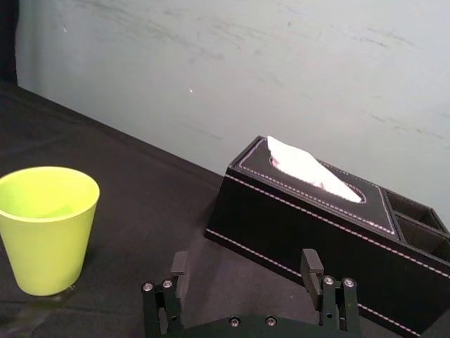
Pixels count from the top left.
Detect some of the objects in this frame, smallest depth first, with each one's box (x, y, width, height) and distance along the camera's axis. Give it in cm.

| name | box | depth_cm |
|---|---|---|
| yellow-green plastic cup | [0, 167, 100, 129] | 22.0 |
| black leather tissue box | [205, 137, 245, 200] | 24.5 |
| white tissue | [267, 136, 94, 67] | 30.9 |

